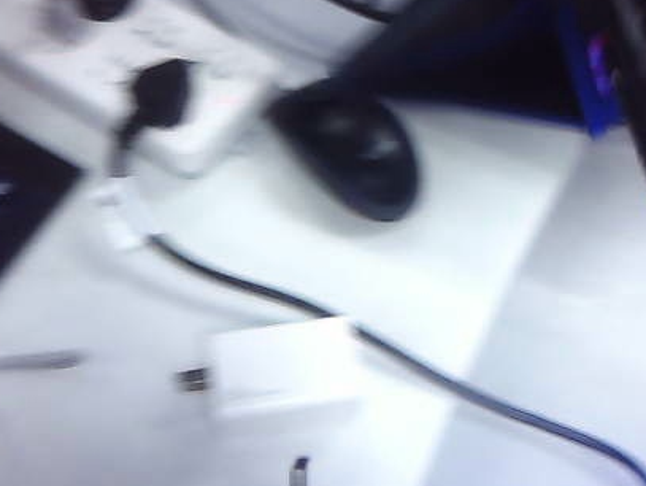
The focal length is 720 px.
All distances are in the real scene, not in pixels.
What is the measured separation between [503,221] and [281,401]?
0.16m

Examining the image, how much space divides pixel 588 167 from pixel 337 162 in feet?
0.58

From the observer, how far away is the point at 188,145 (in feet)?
1.28

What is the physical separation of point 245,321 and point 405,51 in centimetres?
19.1

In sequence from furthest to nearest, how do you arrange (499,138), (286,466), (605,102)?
(499,138), (286,466), (605,102)

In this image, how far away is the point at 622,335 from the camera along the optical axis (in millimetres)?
387

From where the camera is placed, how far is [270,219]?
1.310ft

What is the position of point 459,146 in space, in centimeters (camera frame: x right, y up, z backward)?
(8.3, 5.8, -43.3)

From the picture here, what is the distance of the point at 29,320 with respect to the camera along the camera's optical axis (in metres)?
0.36

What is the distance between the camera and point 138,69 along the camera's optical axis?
1.288 ft

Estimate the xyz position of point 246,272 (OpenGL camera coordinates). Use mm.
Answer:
(-40, -15, -382)

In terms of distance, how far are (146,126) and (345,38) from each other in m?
0.16

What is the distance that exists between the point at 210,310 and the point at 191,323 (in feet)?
0.04

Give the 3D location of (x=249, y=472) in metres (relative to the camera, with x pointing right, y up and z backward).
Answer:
(-0.033, -0.104, -0.330)

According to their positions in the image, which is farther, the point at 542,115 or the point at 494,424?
the point at 494,424

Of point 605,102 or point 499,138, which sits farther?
point 499,138

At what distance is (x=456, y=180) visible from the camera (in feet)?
1.38

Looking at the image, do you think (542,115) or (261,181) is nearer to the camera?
(542,115)

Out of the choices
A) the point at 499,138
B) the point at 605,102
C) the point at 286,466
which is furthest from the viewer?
the point at 499,138

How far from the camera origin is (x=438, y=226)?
0.40 meters

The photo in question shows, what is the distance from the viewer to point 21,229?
382 millimetres

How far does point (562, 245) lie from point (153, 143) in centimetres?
24.0

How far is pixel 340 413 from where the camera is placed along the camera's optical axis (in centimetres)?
34.6
